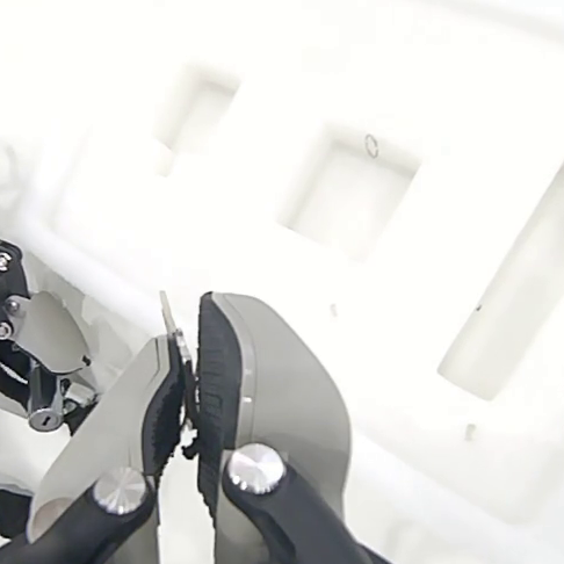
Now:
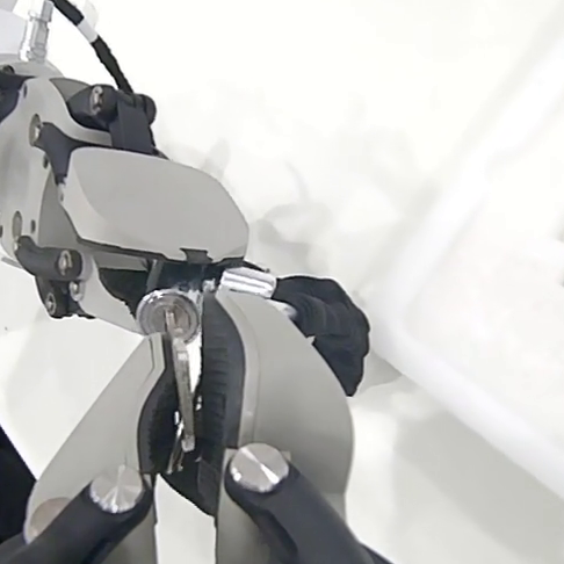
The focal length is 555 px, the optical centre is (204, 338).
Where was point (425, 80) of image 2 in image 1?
[87, 37]
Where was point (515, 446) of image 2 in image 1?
[130, 307]
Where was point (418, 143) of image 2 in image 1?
[84, 88]
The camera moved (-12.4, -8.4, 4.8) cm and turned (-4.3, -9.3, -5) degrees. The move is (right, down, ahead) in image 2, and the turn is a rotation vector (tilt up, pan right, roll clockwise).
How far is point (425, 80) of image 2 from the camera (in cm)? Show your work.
Match in image 1: (87, 37)
Lens distortion: too large to triangulate
Estimated depth: about 30.1 cm
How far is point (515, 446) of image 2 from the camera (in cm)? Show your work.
Match in image 1: (130, 307)
Lens distortion: too large to triangulate
Estimated depth: about 23.1 cm
